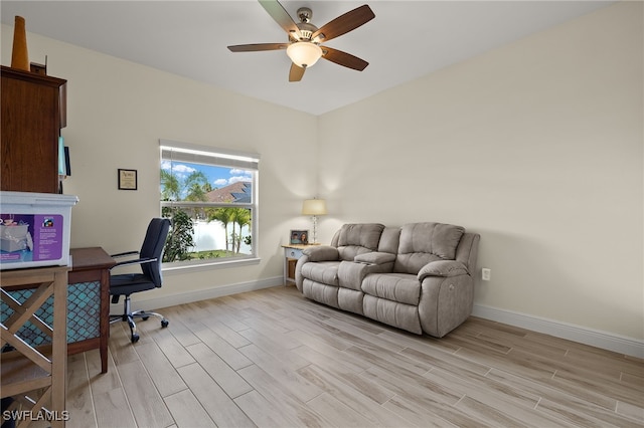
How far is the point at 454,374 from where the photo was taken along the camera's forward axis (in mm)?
2061

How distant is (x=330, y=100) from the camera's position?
4406mm

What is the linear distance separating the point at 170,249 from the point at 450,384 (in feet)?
10.7

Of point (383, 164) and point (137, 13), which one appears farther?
point (383, 164)

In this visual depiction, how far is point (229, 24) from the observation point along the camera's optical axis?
2.63 meters

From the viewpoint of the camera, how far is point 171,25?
2646 mm

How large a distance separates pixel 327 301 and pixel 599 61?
333cm

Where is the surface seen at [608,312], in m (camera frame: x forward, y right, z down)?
(2.45, 2.35, 0.81)

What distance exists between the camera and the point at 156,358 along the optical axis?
2283 millimetres

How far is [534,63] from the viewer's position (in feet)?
9.22

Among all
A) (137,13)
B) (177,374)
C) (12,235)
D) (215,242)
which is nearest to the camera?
(12,235)

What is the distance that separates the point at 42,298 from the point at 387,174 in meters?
3.61

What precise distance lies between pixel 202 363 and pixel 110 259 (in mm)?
1055

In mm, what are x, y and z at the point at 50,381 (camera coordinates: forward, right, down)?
(1216, -1104, 682)

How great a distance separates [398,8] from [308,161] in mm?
2808

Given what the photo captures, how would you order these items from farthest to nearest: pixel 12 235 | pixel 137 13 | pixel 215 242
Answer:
pixel 215 242 → pixel 137 13 → pixel 12 235

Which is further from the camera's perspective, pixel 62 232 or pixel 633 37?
pixel 633 37

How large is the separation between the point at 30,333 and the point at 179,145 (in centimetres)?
234

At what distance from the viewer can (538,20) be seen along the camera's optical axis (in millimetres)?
2607

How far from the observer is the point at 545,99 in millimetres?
2760

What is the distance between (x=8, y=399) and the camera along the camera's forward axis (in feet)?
4.44

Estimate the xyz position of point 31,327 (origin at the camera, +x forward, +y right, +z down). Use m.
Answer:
(1.84, -1.79, 0.70)

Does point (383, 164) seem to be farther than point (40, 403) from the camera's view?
Yes
